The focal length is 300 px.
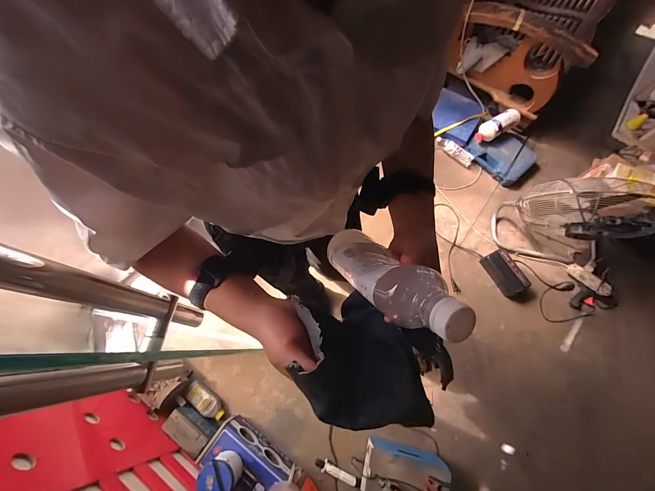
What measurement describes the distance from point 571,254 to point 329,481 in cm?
162.3

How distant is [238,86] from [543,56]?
2.177 metres

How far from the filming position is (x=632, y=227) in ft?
3.791

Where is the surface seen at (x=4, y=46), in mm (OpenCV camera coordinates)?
(-157, -97, 144)

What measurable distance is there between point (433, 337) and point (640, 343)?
6.174 ft

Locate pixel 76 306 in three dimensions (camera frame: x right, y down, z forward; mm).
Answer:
(-1221, 297, 1440)

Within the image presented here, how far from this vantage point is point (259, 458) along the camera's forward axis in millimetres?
1119

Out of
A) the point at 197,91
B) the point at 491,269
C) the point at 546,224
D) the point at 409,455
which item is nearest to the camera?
the point at 197,91

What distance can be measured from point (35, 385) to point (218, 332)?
1.076 metres

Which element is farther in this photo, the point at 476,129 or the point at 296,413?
the point at 476,129

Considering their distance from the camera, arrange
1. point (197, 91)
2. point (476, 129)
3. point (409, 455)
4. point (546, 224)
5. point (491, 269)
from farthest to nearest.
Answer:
point (476, 129) > point (546, 224) > point (491, 269) > point (409, 455) > point (197, 91)

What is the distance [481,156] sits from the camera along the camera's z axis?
1727mm

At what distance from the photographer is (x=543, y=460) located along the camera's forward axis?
1.235 meters

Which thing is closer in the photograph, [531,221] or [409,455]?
[409,455]

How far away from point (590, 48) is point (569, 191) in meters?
0.734

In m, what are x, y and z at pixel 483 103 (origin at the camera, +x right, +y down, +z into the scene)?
(0.942, -0.860, 1.793)

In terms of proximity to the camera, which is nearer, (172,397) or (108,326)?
(172,397)

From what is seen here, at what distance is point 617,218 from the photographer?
3.621ft

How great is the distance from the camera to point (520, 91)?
1.681 meters

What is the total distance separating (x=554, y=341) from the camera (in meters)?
1.459

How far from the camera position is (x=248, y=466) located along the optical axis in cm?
112.5

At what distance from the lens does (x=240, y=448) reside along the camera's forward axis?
1126 millimetres

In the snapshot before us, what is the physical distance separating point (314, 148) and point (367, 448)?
1.396 meters
